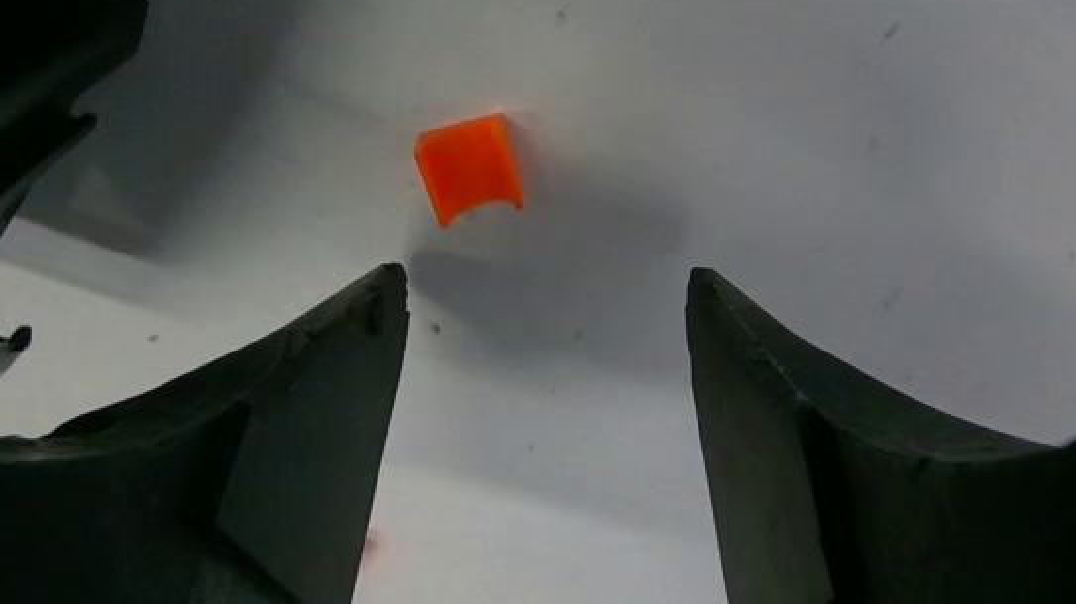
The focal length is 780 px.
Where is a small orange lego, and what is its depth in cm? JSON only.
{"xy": [470, 167], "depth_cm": 14.1}
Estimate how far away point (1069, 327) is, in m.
0.173
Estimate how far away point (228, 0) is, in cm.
12.9
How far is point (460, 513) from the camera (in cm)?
18.8
